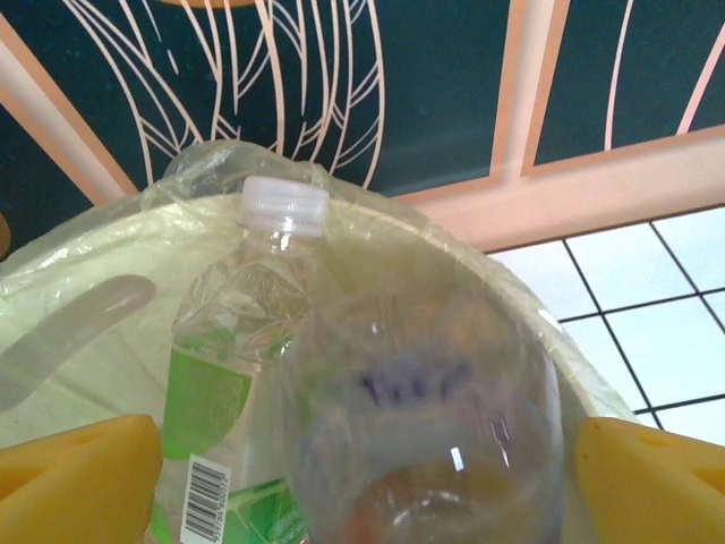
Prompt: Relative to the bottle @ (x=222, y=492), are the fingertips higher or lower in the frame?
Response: Higher.

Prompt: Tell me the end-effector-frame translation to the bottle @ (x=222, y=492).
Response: 48 mm left, then 59 mm down, then 32 mm forward.

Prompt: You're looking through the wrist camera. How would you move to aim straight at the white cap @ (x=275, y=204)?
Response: 33 mm left, then 22 mm up.

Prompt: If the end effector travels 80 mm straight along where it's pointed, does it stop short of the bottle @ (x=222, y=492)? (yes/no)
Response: No.

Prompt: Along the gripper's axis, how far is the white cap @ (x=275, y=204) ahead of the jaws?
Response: 91 mm.

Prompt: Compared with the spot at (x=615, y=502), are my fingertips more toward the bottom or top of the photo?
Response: Top.

